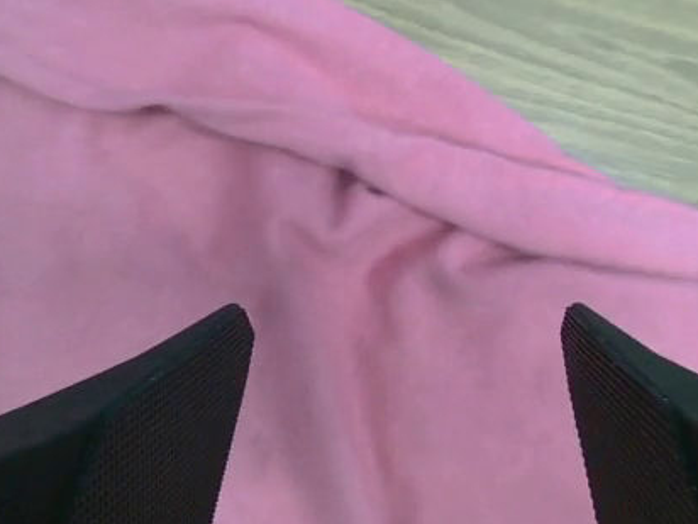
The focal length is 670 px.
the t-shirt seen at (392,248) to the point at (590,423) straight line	13.8 centimeters
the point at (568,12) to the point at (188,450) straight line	22.7 centimeters
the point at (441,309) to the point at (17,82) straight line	16.5 centimeters
